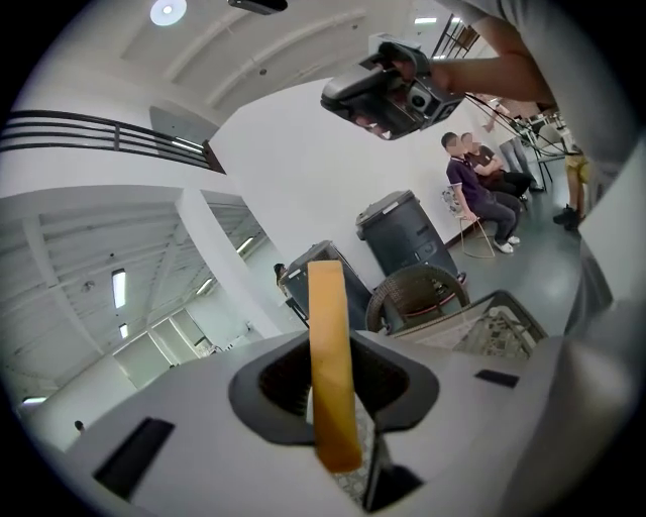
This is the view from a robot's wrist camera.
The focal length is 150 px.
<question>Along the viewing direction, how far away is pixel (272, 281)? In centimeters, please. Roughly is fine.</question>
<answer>512</answer>
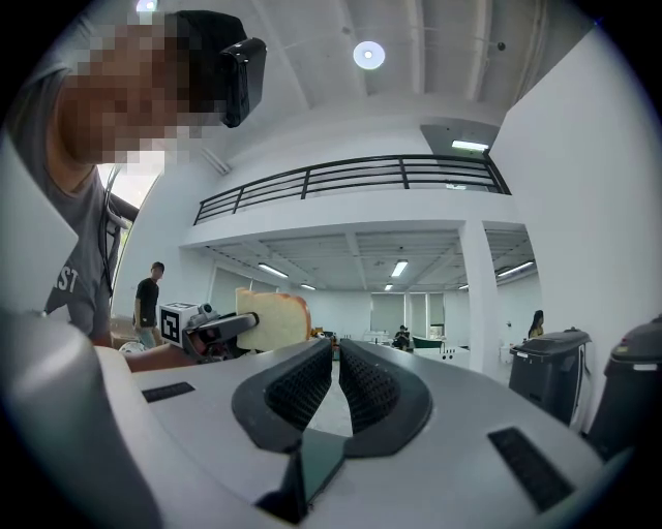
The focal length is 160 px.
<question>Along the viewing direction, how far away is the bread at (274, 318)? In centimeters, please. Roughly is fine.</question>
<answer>25</answer>
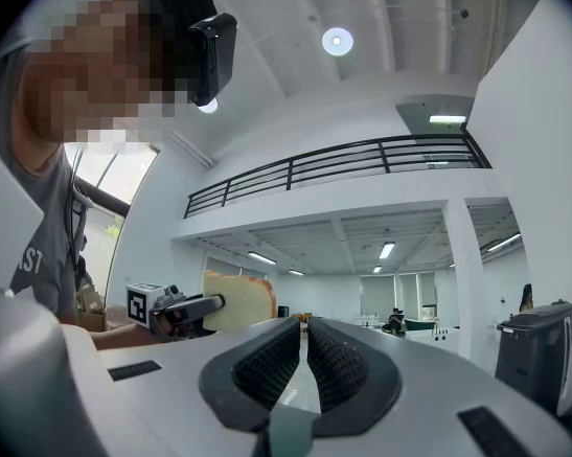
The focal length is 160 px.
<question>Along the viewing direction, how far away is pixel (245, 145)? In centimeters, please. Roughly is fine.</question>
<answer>388</answer>
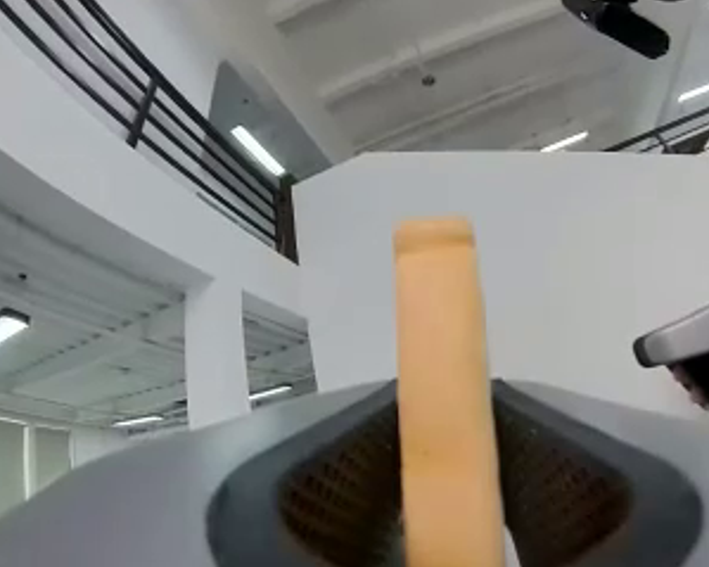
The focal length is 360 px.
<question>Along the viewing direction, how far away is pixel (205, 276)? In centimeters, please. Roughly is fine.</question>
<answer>200</answer>
